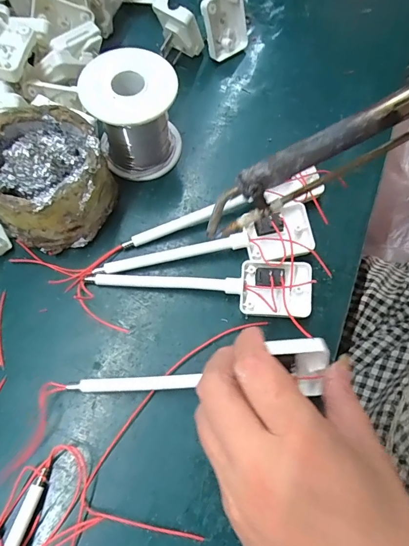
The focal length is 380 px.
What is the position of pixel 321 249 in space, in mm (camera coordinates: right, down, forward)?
(87, -17, 286)

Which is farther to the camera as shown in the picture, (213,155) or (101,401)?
(213,155)

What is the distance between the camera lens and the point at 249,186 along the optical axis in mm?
172

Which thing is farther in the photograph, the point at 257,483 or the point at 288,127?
the point at 288,127

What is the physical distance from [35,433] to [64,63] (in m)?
0.27

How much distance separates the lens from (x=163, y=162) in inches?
12.28

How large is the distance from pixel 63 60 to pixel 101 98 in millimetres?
70

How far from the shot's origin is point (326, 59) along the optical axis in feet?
1.18

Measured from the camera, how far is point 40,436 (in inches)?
9.52

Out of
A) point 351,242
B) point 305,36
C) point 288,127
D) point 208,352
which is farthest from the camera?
point 305,36

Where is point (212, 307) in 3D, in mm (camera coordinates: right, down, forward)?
(5, 25, 271)

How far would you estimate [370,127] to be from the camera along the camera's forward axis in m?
0.17

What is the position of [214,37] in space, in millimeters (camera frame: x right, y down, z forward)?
(9, -211, 344)

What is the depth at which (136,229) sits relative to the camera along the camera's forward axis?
0.29 m

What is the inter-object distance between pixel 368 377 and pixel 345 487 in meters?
0.21

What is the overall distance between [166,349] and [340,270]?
13.8 centimetres

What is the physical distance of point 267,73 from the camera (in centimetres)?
34.9

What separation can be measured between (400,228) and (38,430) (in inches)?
26.79

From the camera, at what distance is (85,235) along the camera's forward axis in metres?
0.28

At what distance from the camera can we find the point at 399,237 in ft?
2.33

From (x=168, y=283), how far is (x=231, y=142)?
0.453 ft

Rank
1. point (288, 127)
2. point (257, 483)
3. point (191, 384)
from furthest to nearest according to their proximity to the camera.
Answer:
point (288, 127), point (191, 384), point (257, 483)
